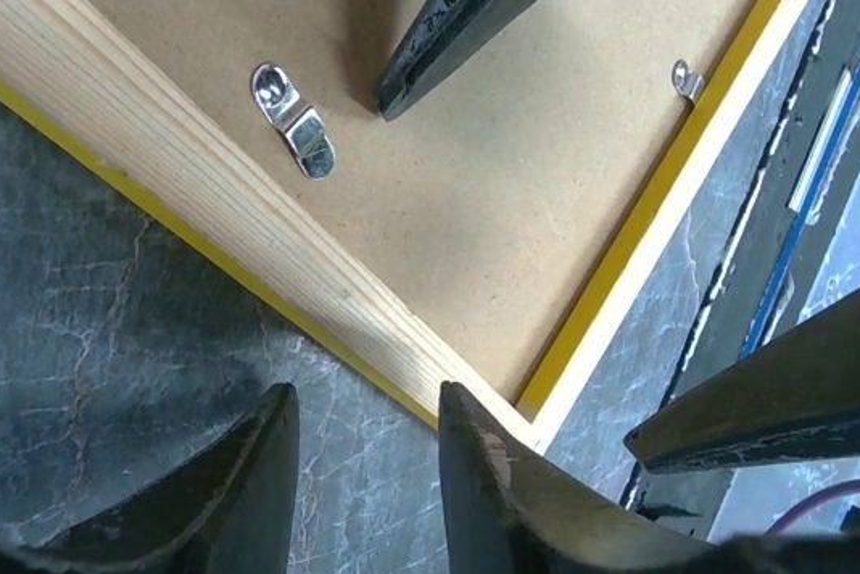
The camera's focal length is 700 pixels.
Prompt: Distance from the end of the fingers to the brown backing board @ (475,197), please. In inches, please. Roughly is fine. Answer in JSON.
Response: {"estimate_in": 2}

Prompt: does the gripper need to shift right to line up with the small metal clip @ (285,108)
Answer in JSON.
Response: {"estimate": false}

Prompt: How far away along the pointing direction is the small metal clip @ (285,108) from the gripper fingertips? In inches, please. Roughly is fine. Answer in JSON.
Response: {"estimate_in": 1}

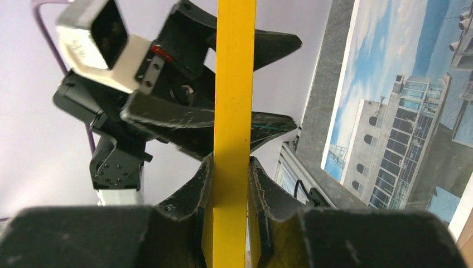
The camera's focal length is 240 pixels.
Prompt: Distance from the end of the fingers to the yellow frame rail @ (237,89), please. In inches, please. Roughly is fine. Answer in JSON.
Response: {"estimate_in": 2}

